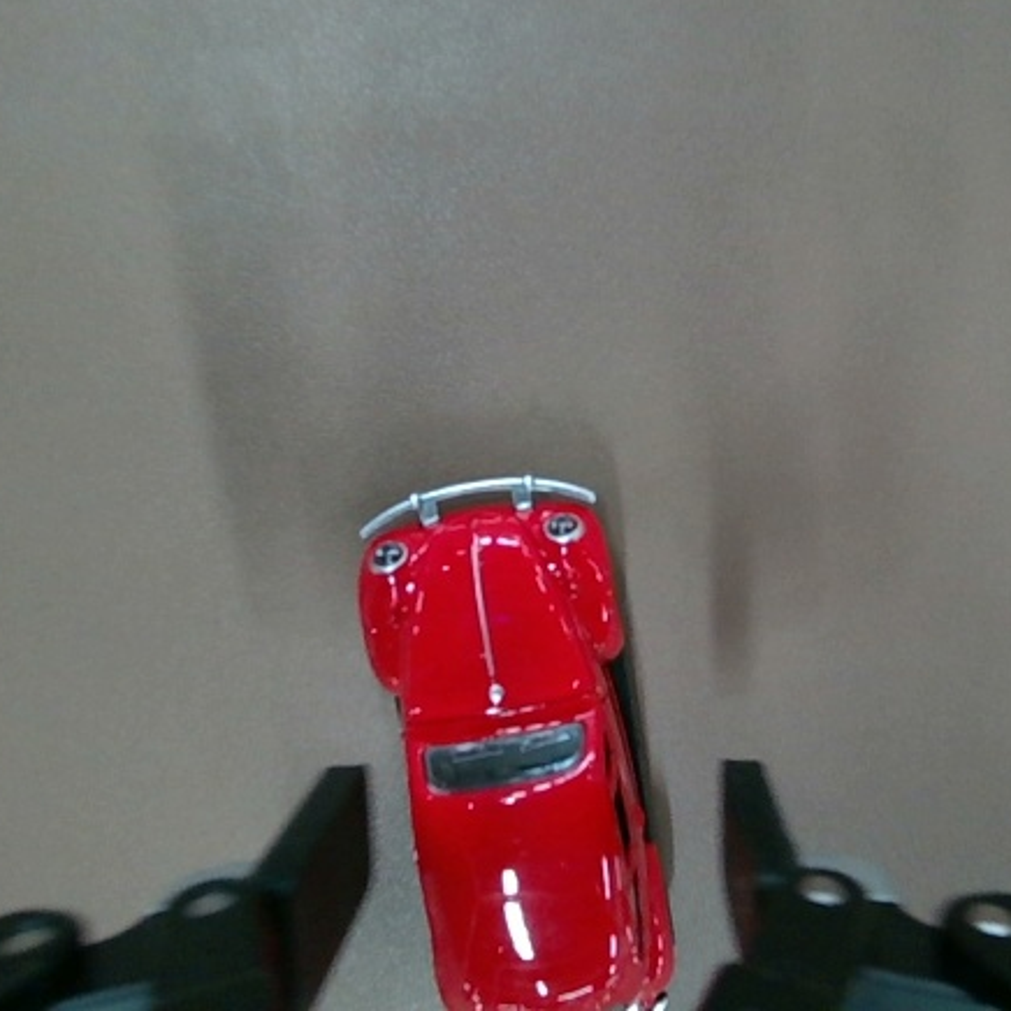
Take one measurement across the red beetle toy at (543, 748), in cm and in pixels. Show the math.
True size ~ 3.7 cm
Opposite edges: (408, 771), (628, 735)
Apparent size = sqrt((628 - 408)**2 + (771 - 735)**2) = 223 px
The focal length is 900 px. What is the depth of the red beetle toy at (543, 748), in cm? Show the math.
Depth = focal length * true size / apparent size = 900 * 3.7 / 223 = 14.9 cm
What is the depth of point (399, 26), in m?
0.159
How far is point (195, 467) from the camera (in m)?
0.167
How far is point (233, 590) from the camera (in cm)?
17.0
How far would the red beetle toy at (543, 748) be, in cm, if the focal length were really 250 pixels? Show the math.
Depth = focal length * true size / apparent size = 250 * 3.7 / 223 = 4.1 cm
